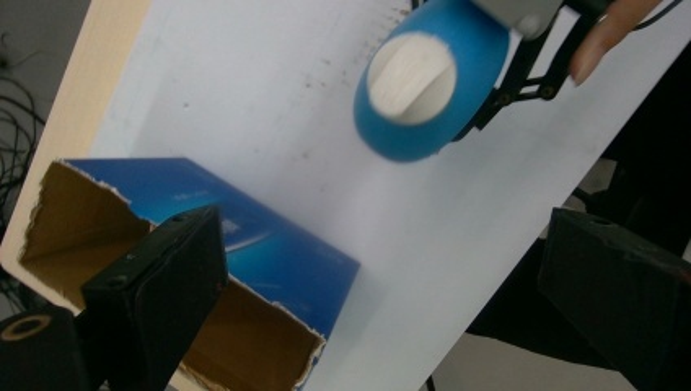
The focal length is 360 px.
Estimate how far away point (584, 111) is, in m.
0.346
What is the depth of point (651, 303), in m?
0.065
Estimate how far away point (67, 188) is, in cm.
30.1
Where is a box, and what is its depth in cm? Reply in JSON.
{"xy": [248, 349], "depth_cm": 33.7}
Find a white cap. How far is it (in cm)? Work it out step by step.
Location: (411, 74)
Opposite edges: (411, 33), (411, 124)
Size in pixels = 124 − 33 = 91 px
Real size ≈ 3.2 cm
Depth = focal length × real size / size in pixels = 360 × 3.2 / 91 = 12.7 cm
